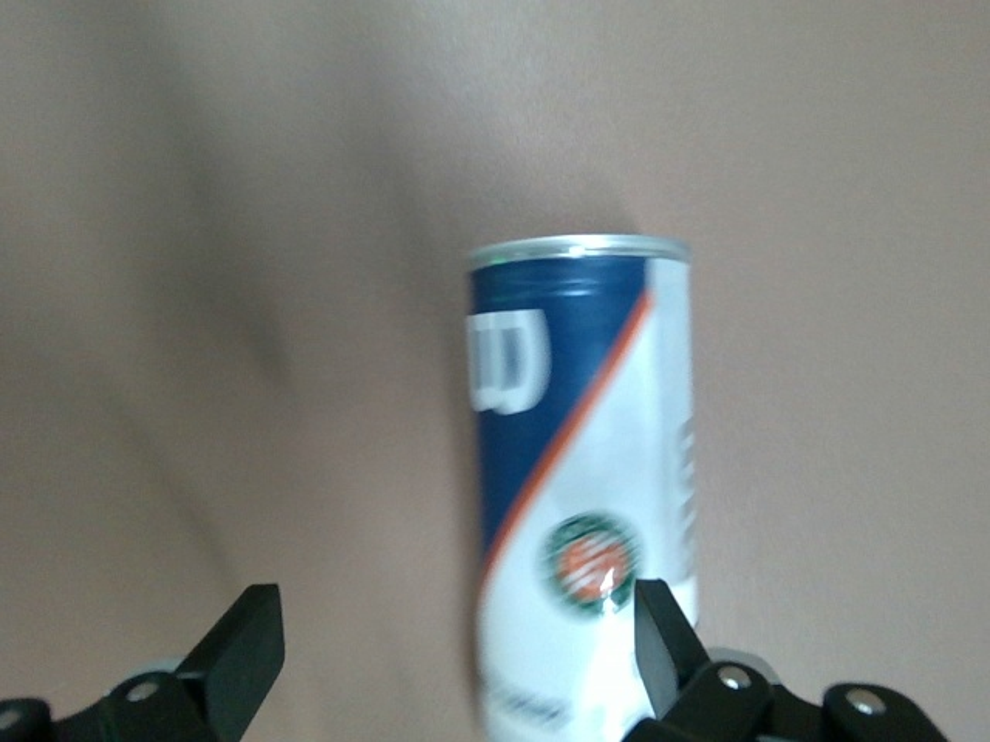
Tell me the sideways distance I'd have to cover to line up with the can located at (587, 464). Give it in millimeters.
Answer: 40 mm to the right
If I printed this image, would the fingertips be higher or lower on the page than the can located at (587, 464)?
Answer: lower
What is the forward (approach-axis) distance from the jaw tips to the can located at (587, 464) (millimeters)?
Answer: 32 mm
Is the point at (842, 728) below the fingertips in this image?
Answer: yes
